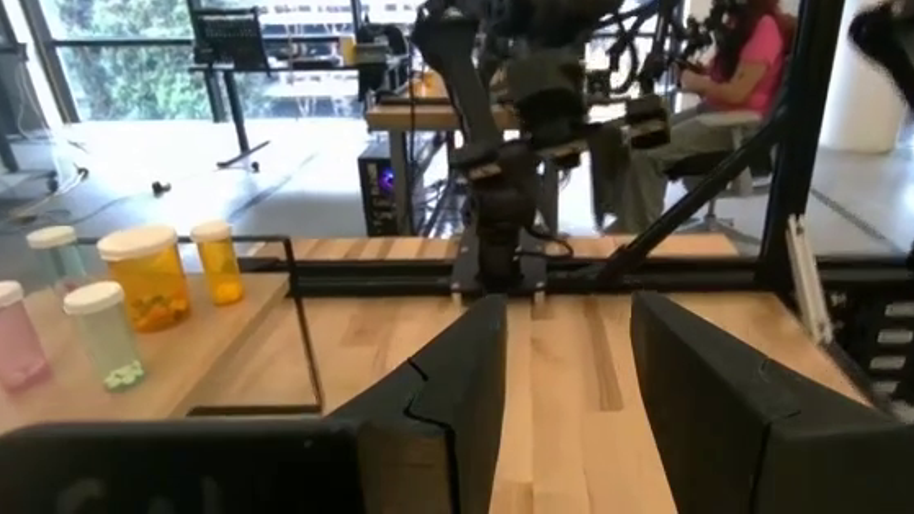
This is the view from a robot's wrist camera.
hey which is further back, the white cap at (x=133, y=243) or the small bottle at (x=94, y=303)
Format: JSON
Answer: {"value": "white cap"}
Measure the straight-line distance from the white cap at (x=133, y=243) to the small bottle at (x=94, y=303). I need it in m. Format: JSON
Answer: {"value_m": 0.074}
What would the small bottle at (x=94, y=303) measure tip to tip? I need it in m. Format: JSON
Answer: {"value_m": 0.065}
